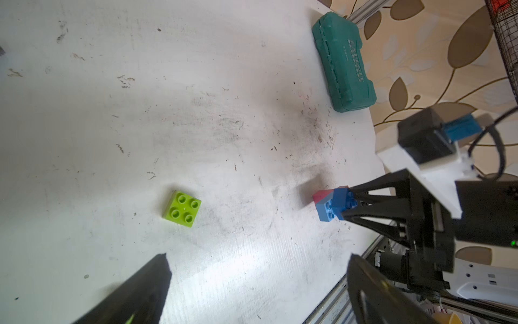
The estimated depth of the lime green studded brick at <180, 213> from the camera is 20.8 centimetres.
A gripper closing on the lime green studded brick at <180, 213> needs an opening of about 3.4 centimetres.
